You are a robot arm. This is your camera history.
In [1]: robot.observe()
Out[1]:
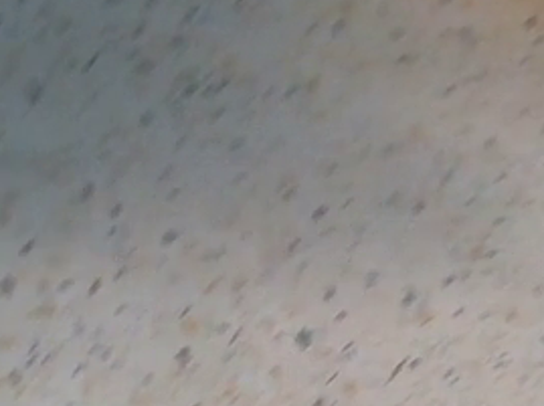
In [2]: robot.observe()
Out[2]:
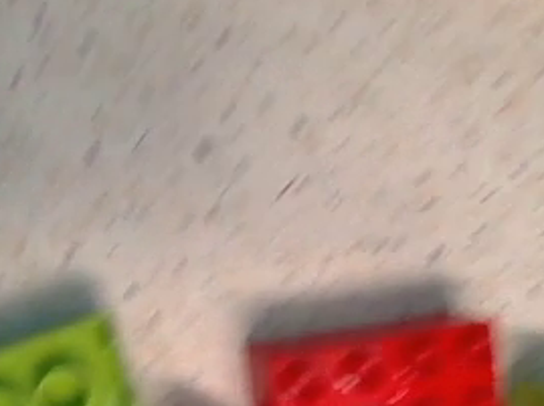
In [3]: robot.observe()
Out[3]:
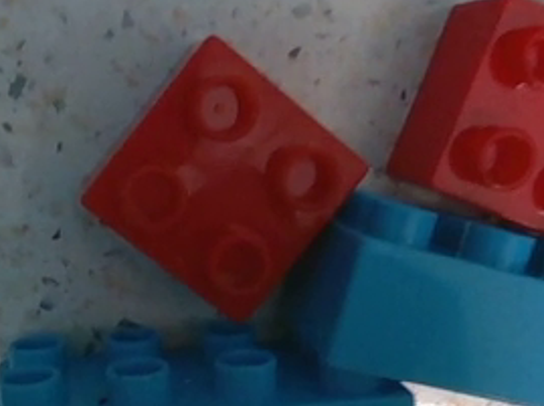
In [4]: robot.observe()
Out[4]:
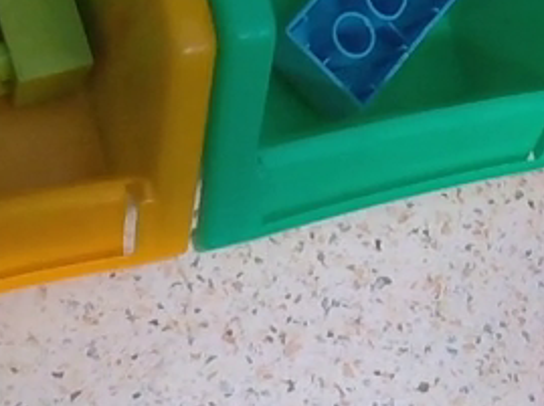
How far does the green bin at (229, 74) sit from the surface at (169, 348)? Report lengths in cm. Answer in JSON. {"answer_cm": 9.7}
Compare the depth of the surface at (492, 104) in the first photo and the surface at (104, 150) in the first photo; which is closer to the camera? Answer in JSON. {"answer": "surface at (104, 150) in the first photo"}
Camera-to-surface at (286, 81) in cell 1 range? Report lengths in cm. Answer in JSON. {"answer_cm": 17.8}
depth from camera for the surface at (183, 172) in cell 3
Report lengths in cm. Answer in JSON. {"answer_cm": 11.4}
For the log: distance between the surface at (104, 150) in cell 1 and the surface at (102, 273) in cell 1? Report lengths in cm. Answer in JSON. {"answer_cm": 2.6}
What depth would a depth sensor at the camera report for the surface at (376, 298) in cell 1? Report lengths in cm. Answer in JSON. {"answer_cm": 18.5}
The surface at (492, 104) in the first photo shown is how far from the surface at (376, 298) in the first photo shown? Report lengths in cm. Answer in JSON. {"answer_cm": 5.3}
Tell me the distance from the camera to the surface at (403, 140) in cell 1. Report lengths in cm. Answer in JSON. {"answer_cm": 18.6}
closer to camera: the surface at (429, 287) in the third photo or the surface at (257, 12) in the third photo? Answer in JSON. {"answer": "surface at (429, 287) in the third photo"}
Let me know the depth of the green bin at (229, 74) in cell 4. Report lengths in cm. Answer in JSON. {"answer_cm": 16.0}
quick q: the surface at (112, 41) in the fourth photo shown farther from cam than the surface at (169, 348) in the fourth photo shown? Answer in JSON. {"answer": false}
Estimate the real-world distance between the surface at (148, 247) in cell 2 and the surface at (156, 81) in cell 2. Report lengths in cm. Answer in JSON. {"answer_cm": 4.1}
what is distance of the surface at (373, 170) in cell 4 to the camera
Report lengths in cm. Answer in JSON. {"answer_cm": 20.9}
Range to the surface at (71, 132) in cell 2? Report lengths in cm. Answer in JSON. {"answer_cm": 18.9}
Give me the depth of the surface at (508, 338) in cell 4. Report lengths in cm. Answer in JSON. {"answer_cm": 26.9}
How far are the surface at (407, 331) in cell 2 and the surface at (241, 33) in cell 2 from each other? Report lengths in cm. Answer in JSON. {"answer_cm": 8.7}
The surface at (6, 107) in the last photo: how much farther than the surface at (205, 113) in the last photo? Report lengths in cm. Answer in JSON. {"answer_cm": 4.4}
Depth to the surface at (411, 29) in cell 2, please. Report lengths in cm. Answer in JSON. {"answer_cm": 22.2}
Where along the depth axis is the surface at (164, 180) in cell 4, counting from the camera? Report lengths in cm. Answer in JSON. {"answer_cm": 17.8}
